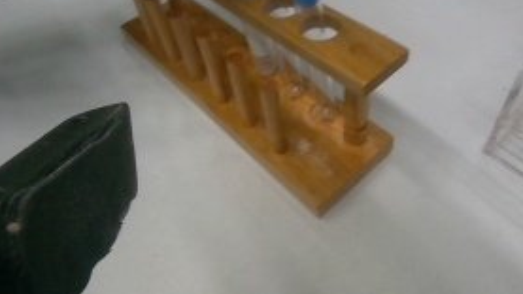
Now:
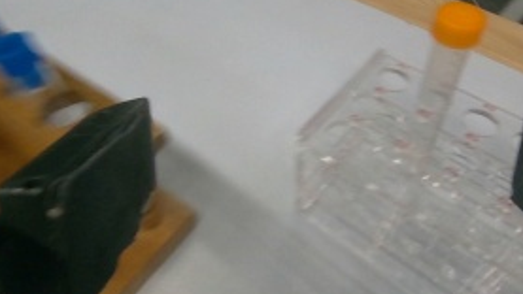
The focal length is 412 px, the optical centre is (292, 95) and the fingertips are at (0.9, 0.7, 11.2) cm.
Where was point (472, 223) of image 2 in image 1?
out of view
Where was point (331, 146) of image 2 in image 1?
out of view
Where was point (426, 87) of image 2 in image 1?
out of view
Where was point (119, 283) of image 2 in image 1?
[338, 182]
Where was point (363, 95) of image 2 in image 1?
out of view
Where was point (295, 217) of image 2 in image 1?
[481, 157]
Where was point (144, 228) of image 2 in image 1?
[355, 143]
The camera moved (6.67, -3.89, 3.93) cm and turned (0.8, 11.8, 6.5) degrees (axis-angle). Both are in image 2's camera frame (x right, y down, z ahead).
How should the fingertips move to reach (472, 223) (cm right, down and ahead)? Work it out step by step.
Same point in image 1: out of view, so can't triangulate
Depth by eye ≈ 16.3 cm
Right of the camera = (x - centre x) · depth / focal length = (472 - 292) · 16.3 / 412 = 7.1 cm
Down from the camera = (y - centre y) · depth / focal length = (223 - 95) · 16.3 / 412 = 5.1 cm
From the fingertips = (right, down, depth) - fingertips = (7.1, 5.1, 16.3) - (0.9, 0.7, 11.2) = (6.2, 4.4, 5.1) cm
Between the fingers? no
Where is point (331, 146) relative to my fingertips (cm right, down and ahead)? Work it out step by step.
Same point in image 1: out of view, so can't triangulate
Depth by eye ≈ 18.7 cm
Right of the camera = (x - centre x) · depth / focal length = (331 - 292) · 18.7 / 412 = 1.8 cm
Down from the camera = (y - centre y) · depth / focal length = (146 - 95) · 18.7 / 412 = 2.3 cm
From the fingertips = (right, down, depth) - fingertips = (1.8, 2.3, 18.7) - (0.9, 0.7, 11.2) = (0.9, 1.6, 7.5) cm
Between the fingers? no
